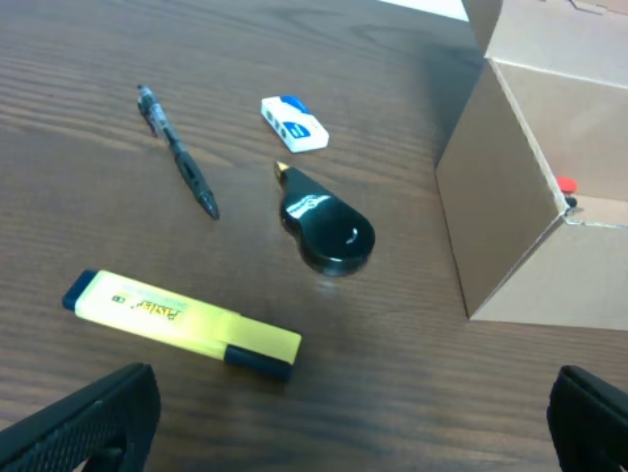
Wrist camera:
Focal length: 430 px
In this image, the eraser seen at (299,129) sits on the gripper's left.
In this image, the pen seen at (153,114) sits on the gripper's left.
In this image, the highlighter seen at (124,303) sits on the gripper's left.
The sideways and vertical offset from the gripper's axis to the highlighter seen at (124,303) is 11.0 cm left and 4.7 cm down.
